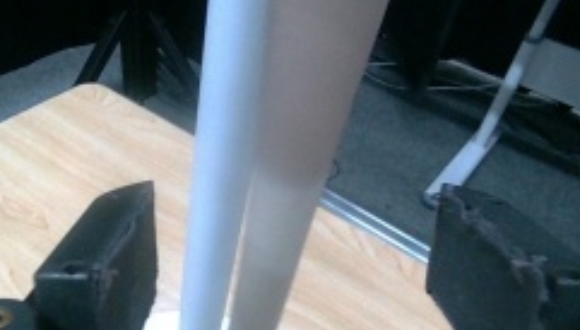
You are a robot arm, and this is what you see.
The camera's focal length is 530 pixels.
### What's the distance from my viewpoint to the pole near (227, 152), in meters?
Around 0.155 m.

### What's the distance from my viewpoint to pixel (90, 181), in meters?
Around 0.506 m.

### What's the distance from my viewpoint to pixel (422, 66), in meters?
Around 1.871 m.

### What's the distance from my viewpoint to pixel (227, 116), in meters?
Around 0.148 m.

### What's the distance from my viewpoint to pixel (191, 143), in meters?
Around 0.580 m.

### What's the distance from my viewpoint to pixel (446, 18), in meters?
Around 1.683 m.

